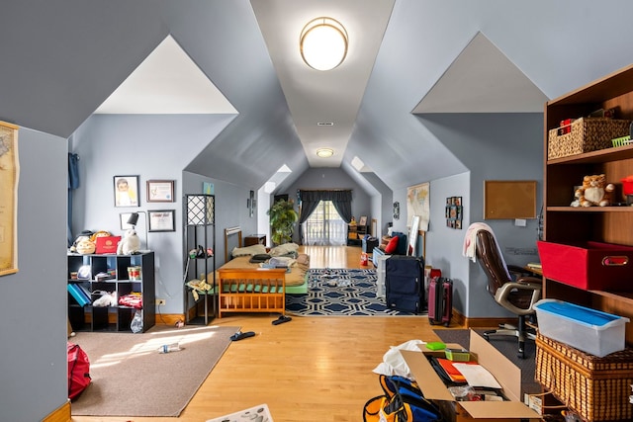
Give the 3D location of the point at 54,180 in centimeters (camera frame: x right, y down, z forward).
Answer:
(-170, -20, 190)

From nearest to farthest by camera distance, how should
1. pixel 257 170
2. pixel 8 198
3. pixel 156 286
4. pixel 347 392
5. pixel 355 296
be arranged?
pixel 8 198 < pixel 347 392 < pixel 156 286 < pixel 355 296 < pixel 257 170

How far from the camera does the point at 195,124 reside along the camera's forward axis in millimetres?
3537

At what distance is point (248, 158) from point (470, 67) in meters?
3.82

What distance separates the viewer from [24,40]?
4.03 ft

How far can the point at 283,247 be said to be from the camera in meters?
6.51

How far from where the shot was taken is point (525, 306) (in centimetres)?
286

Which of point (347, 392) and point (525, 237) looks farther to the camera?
point (525, 237)

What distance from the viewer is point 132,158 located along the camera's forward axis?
3617 mm

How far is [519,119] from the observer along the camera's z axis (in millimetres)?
3238

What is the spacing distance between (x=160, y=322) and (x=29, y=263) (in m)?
2.30

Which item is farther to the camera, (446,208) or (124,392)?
(446,208)

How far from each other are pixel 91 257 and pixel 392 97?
12.7 ft

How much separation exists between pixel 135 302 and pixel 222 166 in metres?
2.20

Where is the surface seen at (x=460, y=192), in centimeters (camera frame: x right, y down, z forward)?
(185, -24, 377)

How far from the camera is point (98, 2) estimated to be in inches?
51.3

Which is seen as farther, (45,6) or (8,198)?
(8,198)

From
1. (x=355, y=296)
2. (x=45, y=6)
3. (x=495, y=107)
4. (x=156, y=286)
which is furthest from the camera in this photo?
(x=355, y=296)

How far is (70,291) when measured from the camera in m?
3.43

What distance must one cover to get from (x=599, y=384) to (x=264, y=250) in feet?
17.2

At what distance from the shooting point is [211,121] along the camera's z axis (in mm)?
3521

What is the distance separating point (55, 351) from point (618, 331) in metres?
2.95

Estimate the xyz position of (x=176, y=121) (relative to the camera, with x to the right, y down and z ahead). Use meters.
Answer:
(-1.69, -1.09, 3.54)
